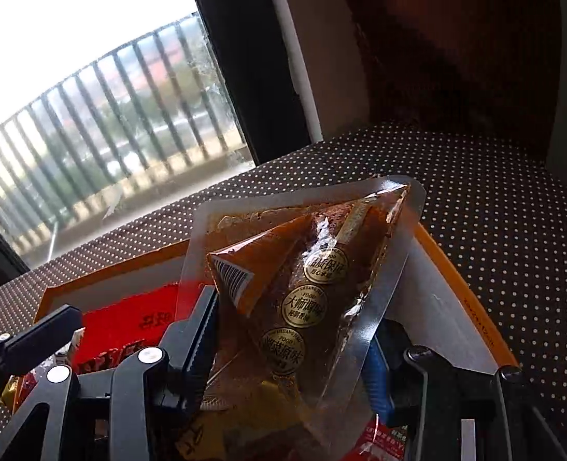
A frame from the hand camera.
(1) how far away is the spot at pixel (116, 3) from the camera in this shot
Solution: 41.6 cm
(2) What's the z-distance of the spot at pixel (39, 59) from the camera?
Solution: 42.1 cm
(3) How far do you reckon the spot at pixel (39, 59) is from the spot at pixel (517, 229)?
Solution: 81.4 cm
(4) I want to know how far the spot at pixel (16, 235) is from the camera.
Solution: 61.9 cm
(5) Roughly how far is the spot at pixel (116, 3) from the spot at pixel (470, 73) in the actual scene?
Solution: 60.0 cm
(6) Guess how far the spot at pixel (540, 372) is from the lens.
Solution: 17.6 cm
(7) The spot at pixel (517, 229) is how far from the camera?
Solution: 27.8 cm
(8) What's the 3D distance the spot at pixel (16, 235) to the spot at pixel (540, 372)?
Solution: 100.5 cm
